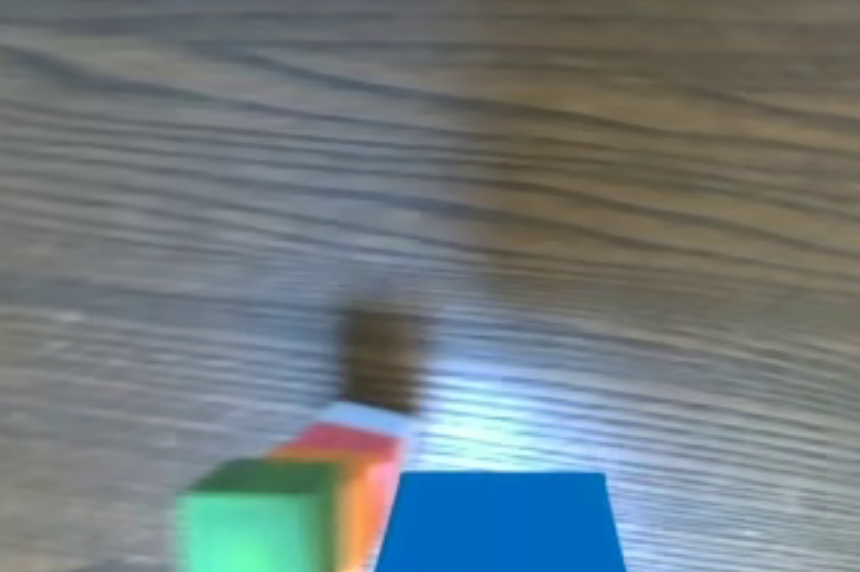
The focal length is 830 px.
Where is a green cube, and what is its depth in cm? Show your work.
Location: (260, 507)
Edge pixels: (181, 540), (334, 540)
Span in pixels = 334 − 181 = 153 px
Physical span ≈ 3.1 cm
Distance = focal length × physical span ÷ span in pixels = 830 × 3.1 ÷ 153 = 16.8 cm
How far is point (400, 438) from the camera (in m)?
0.246
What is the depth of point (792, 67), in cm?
22.9
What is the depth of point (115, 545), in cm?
26.3
